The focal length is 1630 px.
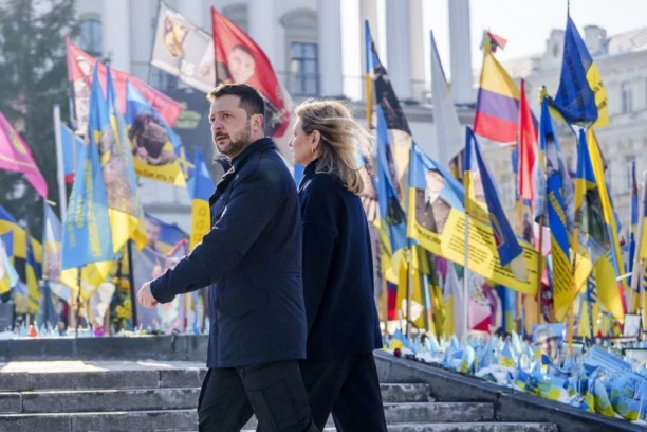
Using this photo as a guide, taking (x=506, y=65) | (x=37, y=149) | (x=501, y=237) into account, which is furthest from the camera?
(x=506, y=65)

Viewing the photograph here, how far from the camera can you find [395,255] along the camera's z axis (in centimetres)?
1661

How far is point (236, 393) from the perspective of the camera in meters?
5.62

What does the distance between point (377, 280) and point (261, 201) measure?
12.6 metres

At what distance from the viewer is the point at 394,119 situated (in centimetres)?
1720

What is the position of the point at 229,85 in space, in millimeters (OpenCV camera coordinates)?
(-328, -458, 5719)

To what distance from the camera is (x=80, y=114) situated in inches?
792

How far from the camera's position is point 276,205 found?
18.4ft

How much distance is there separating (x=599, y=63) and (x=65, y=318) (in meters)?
37.3

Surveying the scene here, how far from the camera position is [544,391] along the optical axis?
9.02 meters

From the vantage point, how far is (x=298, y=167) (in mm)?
14797

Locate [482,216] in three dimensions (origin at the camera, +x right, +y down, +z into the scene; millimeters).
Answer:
(1453, 5, 14875)

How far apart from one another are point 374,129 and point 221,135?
464 inches

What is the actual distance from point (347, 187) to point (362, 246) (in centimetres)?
24

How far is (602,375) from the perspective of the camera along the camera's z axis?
8.97 metres

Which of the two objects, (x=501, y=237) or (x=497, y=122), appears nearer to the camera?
(x=501, y=237)

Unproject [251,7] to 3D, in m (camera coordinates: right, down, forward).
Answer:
(-2.16, -6.20, 48.59)

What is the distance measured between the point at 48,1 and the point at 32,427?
3736cm

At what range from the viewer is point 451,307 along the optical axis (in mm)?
18141

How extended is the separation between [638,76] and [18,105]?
2691 cm

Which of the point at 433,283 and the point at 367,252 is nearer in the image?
the point at 367,252

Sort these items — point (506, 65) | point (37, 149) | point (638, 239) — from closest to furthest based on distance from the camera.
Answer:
point (638, 239) < point (37, 149) < point (506, 65)

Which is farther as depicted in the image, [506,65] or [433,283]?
[506,65]
